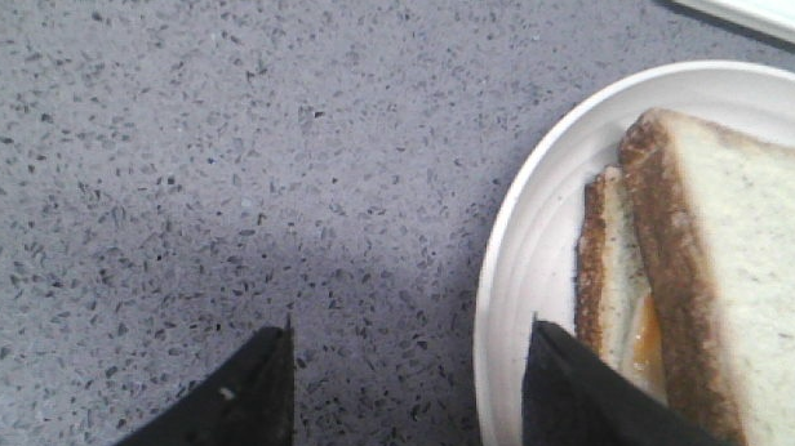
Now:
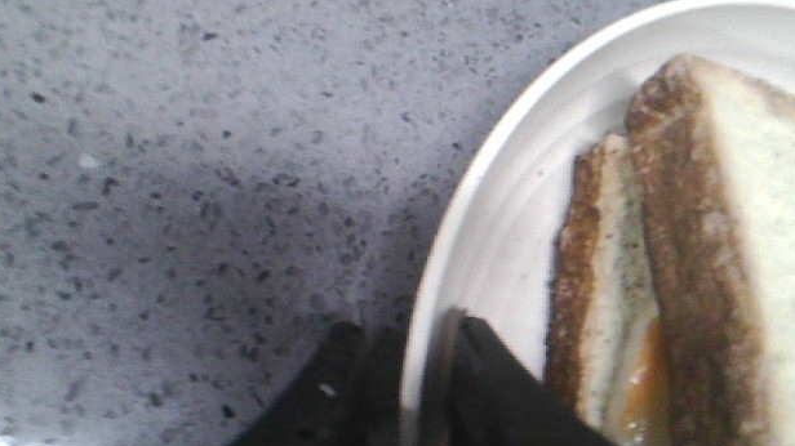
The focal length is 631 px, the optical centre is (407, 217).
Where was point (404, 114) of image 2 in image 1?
[456, 160]
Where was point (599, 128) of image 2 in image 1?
[600, 163]
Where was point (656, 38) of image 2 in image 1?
[637, 96]
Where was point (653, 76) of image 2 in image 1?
[634, 124]
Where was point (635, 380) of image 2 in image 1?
[639, 336]
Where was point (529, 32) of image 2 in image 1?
[544, 97]
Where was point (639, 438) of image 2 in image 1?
[644, 374]
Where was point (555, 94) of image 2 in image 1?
[565, 140]
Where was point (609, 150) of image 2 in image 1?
[609, 178]
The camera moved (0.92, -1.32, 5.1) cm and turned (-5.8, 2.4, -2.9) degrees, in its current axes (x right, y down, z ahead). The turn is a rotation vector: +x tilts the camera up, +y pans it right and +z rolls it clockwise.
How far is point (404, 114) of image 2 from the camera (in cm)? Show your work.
Same point in image 1: (456, 160)
Lens distortion: small
With the camera's turn undone = (456, 160) rotated by (5.8, -2.4, 2.9) degrees = (434, 97)
Disparity in x = 434 - 404 = 30 px
Pixels from centre = 434 - 407 = 27 px
Depth = (focal length * move right - pixels from centre * move ahead) / disparity = (631 * 0.92 - 27 * 5.1) / 30 = (580.52 - 137.7) / 30 = 442.82 / 30 = 14.8 cm
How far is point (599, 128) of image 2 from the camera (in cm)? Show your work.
Same point in image 1: (600, 163)
Lens distortion: small
With the camera's turn undone = (600, 163) rotated by (5.8, -2.4, 2.9) degrees = (578, 108)
Disparity in x = 578 - 599 = -21 px
Pixels from centre = 578 - 407 = 171 px
Depth = (focal length * move right - pixels from centre * move ahead) / disparity = (631 * 0.92 - 171 * 5.1) / (-21) = (580.52 - 872.1) / (-21) = -291.58 / (-21) = 13.9 cm
